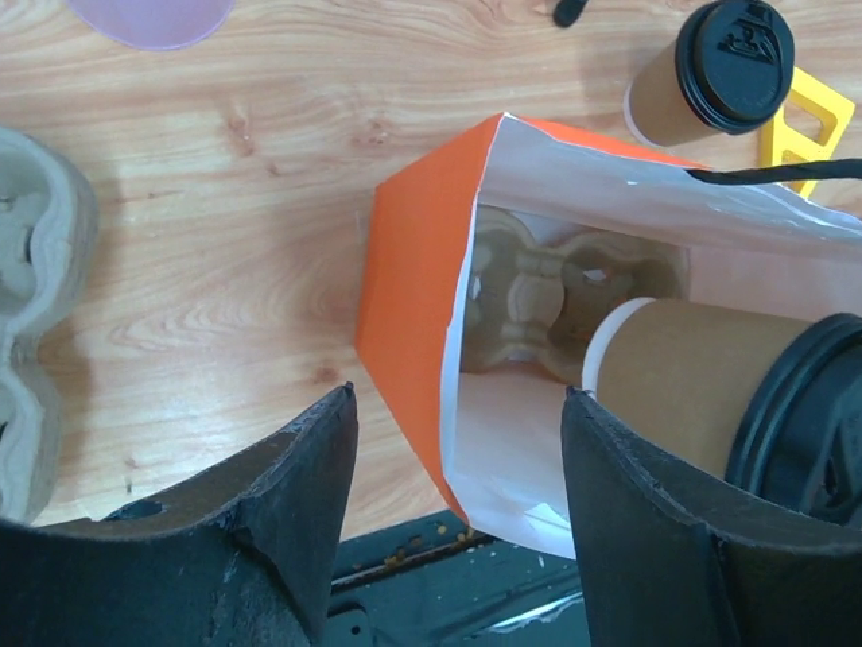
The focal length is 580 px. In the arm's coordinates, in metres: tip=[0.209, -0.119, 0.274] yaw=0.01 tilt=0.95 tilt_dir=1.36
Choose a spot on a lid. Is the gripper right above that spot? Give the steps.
Lid: pixel (733, 41)
Where the gripper would land: (344, 363)
Error right in the image ≈ 0.238 m
Error up in the image ≈ 0.216 m
Image right, in the arm's axes = (cos(yaw), sin(yaw)) = (cos(0.01), sin(0.01)) = (1.000, 0.010)
Image up, in the arm's axes = (-sin(yaw), cos(yaw)) = (-0.010, 1.000)
Move = error right × image right + error up × image up = 0.238 × (1.000, 0.010) + 0.216 × (-0.010, 1.000) = (0.236, 0.218) m
Target = tip + move = (0.209, -0.119) + (0.236, 0.218) = (0.445, 0.099) m
Distance to move = √(0.236² + 0.218²) = 0.321 m
Lined up (within 0.02 m)? 0.321 ≥ 0.02, so no
